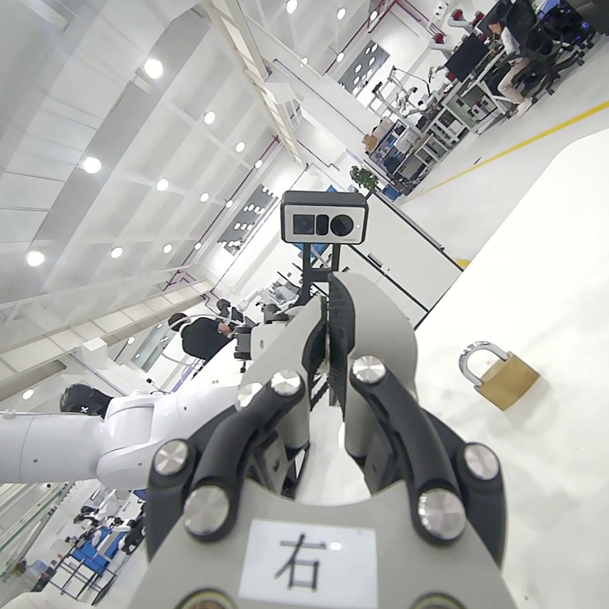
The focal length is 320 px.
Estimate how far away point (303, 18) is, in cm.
483.9
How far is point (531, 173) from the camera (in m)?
2.445
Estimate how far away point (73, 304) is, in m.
4.861
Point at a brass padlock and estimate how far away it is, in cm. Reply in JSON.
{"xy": [510, 377], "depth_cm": 26.4}
